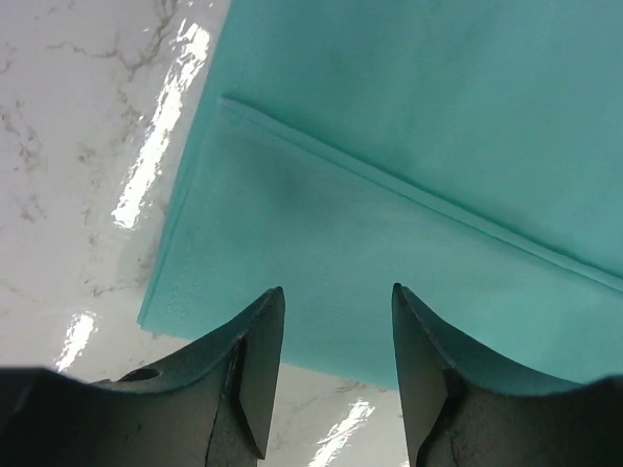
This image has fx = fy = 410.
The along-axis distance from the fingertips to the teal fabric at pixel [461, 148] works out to 6 centimetres.
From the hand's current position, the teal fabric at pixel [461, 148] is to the right.
